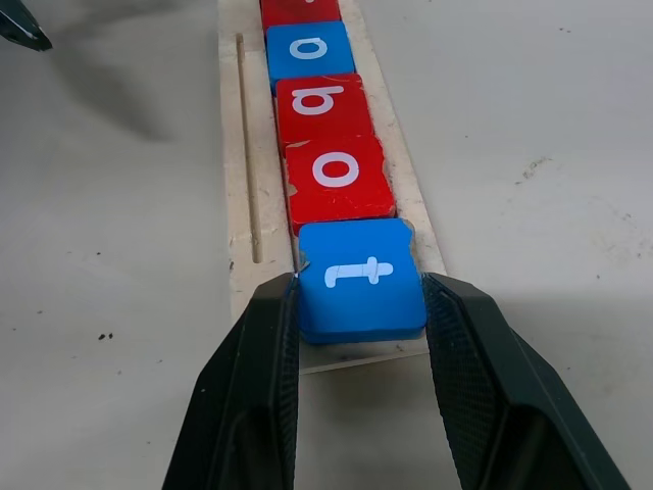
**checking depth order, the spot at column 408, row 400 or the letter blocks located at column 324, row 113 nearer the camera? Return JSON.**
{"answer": "spot at column 408, row 400"}

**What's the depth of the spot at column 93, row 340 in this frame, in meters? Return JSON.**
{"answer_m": 0.109}

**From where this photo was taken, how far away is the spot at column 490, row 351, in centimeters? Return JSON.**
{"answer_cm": 6.4}

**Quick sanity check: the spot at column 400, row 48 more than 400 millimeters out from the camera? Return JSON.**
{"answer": false}

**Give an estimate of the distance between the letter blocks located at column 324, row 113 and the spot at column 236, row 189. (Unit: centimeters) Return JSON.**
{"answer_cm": 3.7}

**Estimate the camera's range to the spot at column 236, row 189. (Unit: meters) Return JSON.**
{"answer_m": 0.127}

